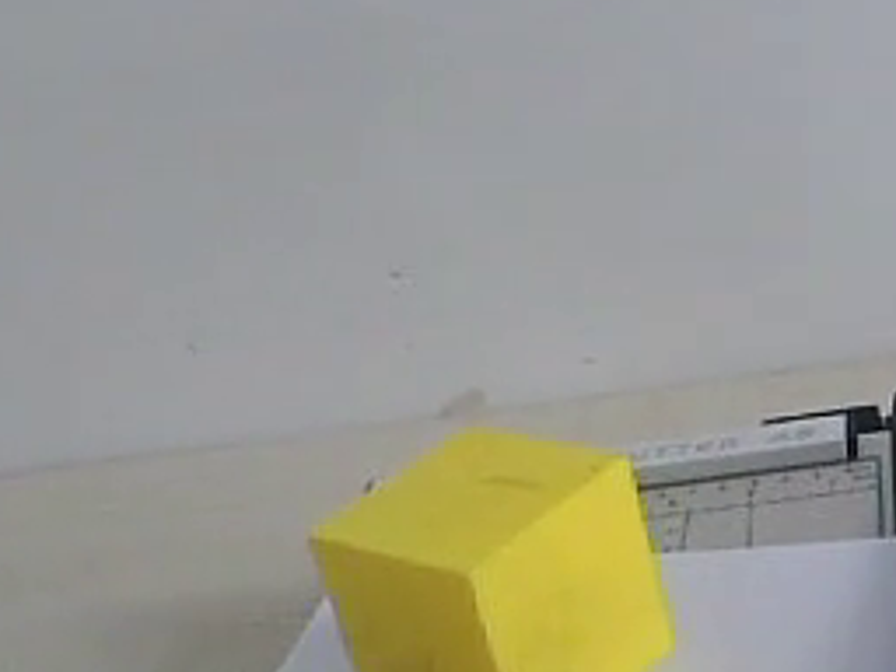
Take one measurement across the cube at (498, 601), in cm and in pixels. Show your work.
Physical span: about 8.5 cm
Endpoints: (348, 652), (653, 550)
Span in pixels = sqrt((653 - 348)^2 + (652 - 550)^2) = 322 px
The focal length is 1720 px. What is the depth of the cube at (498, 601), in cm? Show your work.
Depth = focal length * physical span / span in pixels = 1720 * 8.5 / 322 = 45.4 cm
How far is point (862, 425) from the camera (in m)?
0.562
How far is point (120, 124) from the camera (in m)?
0.695
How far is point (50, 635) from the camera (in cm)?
63.4
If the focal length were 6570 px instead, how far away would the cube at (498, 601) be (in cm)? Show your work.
Depth = focal length * physical span / span in pixels = 6570 * 8.5 / 322 = 173.4 cm
